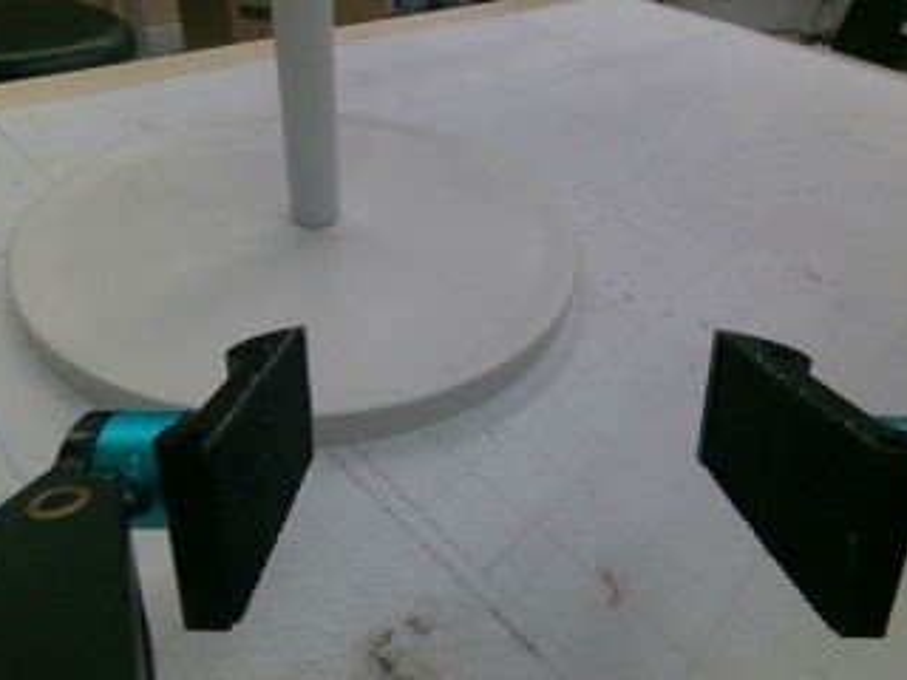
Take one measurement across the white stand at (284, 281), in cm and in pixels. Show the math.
Real size: about 19.0 cm
Endpoints: (12, 281), (571, 281)
Size in the image = 571 - 12 = 559 px
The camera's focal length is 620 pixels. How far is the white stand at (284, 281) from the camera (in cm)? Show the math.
Depth = focal length * real size / size in the image = 620 * 19.0 / 559 = 21.1 cm
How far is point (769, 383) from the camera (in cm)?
9.1
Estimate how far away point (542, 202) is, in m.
0.27
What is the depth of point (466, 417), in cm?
18.9
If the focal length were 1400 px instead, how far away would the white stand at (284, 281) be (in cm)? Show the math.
Depth = focal length * real size / size in the image = 1400 * 19.0 / 559 = 47.6 cm
